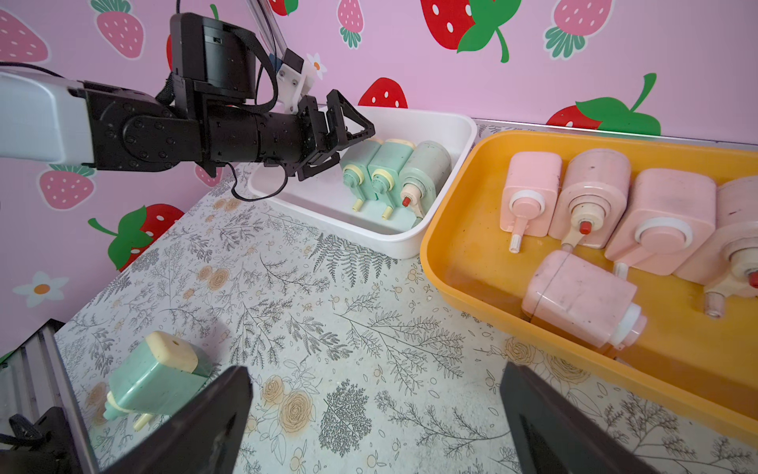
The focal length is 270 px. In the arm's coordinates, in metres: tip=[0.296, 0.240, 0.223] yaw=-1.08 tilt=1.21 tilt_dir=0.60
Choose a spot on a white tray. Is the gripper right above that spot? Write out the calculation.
White tray: pixel (317, 200)
Where the gripper would land: (434, 448)
Error right in the picture ≈ -0.170 m
Error up in the picture ≈ 0.353 m
Picture right, in the arm's axes = (cos(yaw), sin(yaw)) = (cos(-1.08), sin(-1.08)) = (0.471, -0.882)
Picture up, in the arm's axes = (-sin(yaw), cos(yaw)) = (0.882, 0.471)
Move = error right × picture right + error up × picture up = -0.170 × (0.471, -0.882) + 0.353 × (0.882, 0.471) = (0.231, 0.316) m
Goal = tip + move = (0.296, 0.240) + (0.231, 0.316) = (0.527, 0.556) m
Length of the move = √(0.231² + 0.316²) = 0.391 m
Lined up (within 0.02 m)? 0.391 ≥ 0.02, so no
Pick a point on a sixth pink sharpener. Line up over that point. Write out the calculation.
Sixth pink sharpener: pixel (533, 181)
Where the gripper would land: (434, 448)
Error right in the picture ≈ 0.145 m
Error up in the picture ≈ 0.208 m
Picture right, in the arm's axes = (cos(yaw), sin(yaw)) = (cos(-1.08), sin(-1.08)) = (0.471, -0.882)
Picture up, in the arm's axes = (-sin(yaw), cos(yaw)) = (0.882, 0.471)
Move = error right × picture right + error up × picture up = 0.145 × (0.471, -0.882) + 0.208 × (0.882, 0.471) = (0.252, -0.030) m
Goal = tip + move = (0.296, 0.240) + (0.252, -0.030) = (0.548, 0.210) m
Length of the move = √(0.252² + (-0.030)²) = 0.254 m
Lined up already (within 0.02 m)? 0.254 ≥ 0.02, so no
